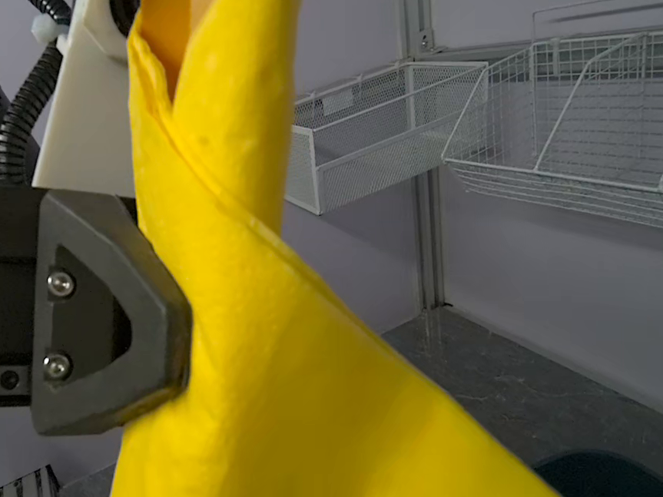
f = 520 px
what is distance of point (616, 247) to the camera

75.4 cm

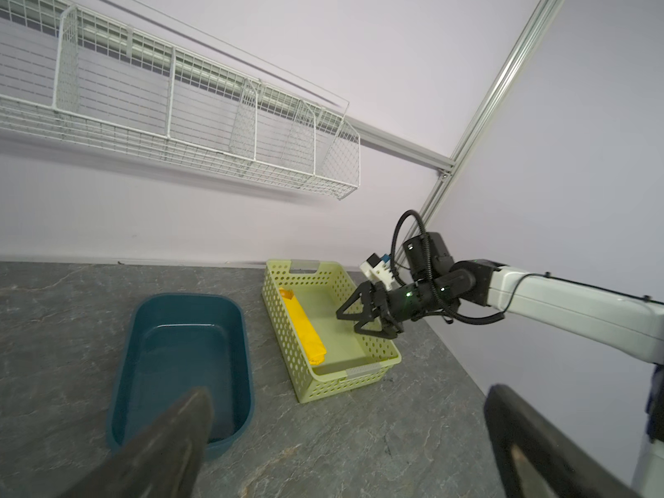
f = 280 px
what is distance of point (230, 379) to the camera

47.8 cm

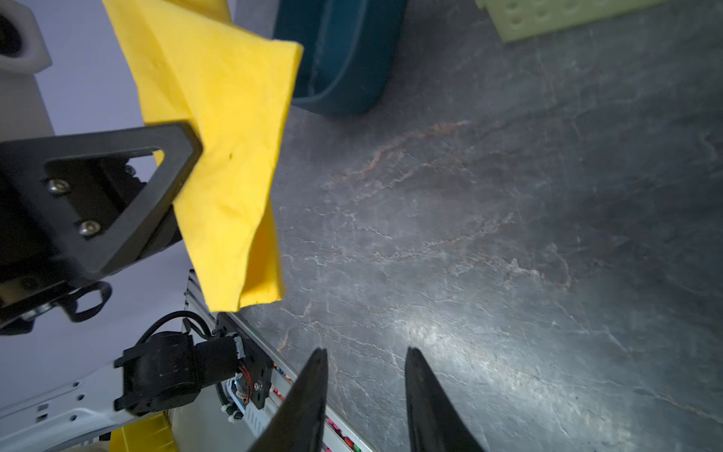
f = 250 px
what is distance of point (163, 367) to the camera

33.5 cm

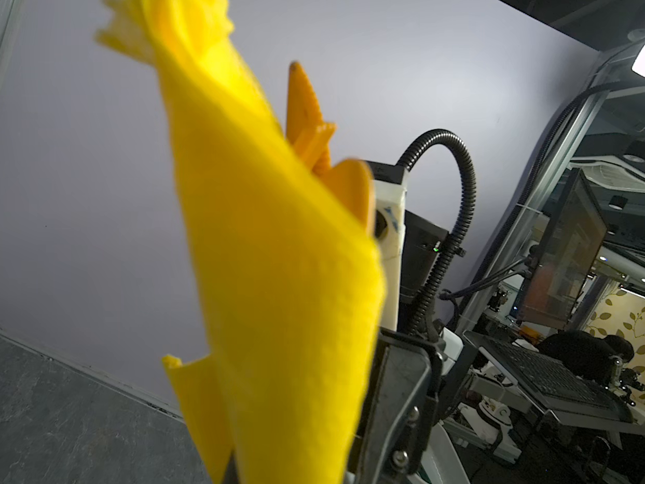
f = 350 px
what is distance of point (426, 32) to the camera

66.4 cm

